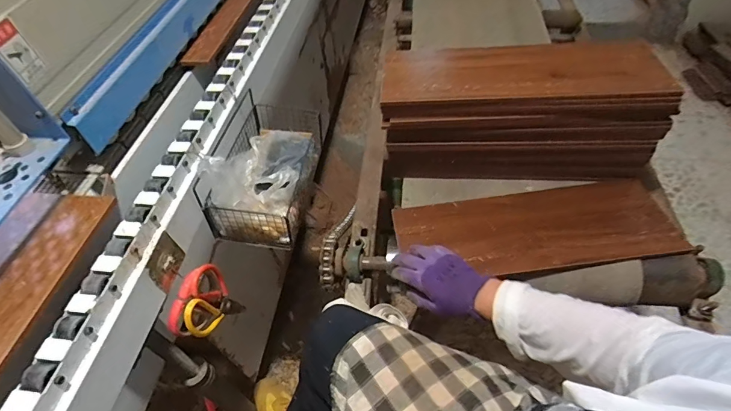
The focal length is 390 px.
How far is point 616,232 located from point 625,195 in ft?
0.33

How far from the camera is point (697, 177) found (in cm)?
190.4

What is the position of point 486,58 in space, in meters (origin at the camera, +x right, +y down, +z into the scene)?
(0.227, -0.275, 0.734)

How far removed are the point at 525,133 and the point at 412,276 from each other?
0.34 meters

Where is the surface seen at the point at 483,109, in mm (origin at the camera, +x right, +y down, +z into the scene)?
(202, -164, 673)

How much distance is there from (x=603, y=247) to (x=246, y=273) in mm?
938

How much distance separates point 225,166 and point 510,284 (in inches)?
16.84

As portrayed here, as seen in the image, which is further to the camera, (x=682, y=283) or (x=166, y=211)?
(x=682, y=283)

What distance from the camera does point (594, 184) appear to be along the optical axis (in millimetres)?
770

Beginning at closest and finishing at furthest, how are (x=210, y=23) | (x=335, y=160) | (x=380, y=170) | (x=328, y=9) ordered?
1. (x=210, y=23)
2. (x=380, y=170)
3. (x=328, y=9)
4. (x=335, y=160)

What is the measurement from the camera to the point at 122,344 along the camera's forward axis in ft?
1.53

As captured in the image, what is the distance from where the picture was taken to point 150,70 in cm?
64.8

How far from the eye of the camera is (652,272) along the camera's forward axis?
0.66 metres

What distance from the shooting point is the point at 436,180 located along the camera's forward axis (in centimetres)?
82.3

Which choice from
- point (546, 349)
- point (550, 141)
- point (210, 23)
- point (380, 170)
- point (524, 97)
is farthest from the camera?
point (380, 170)

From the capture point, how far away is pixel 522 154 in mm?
752

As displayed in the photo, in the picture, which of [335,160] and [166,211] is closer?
[166,211]

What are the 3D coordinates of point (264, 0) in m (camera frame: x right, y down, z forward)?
(-0.232, -0.470, 0.903)

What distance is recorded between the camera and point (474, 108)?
672 mm

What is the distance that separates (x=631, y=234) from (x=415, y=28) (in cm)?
88.0

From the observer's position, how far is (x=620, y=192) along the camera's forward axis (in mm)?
755

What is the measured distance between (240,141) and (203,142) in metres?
0.10
